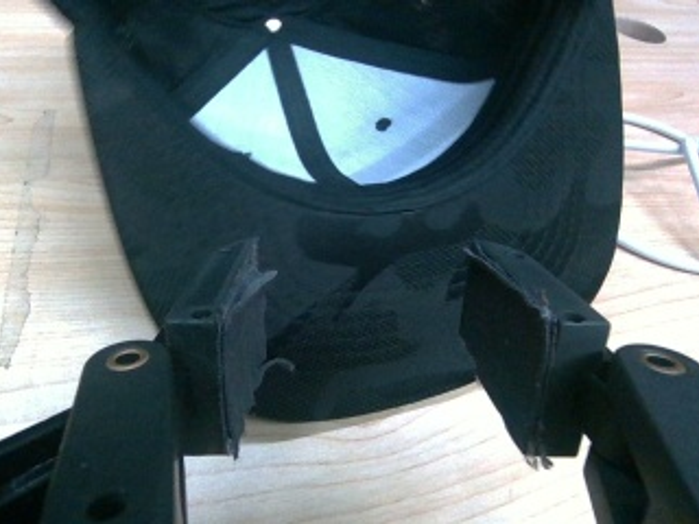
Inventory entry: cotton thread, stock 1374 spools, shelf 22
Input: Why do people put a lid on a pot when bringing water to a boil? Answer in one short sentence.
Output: The lid keeps heat in, so the water boils faster.
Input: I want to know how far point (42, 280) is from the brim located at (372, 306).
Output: 12.5 cm.
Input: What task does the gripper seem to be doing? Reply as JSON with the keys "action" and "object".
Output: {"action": "reaching to grasp", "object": "cap"}
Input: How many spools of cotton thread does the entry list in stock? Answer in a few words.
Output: 1374 spools
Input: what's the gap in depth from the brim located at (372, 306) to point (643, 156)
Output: 13.1 cm.
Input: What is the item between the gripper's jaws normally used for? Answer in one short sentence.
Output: It is worn on the head, often to shade the face and eyes from the sun.
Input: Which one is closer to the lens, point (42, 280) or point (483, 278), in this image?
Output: Point (483, 278).
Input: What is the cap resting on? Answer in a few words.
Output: A light wooden surface
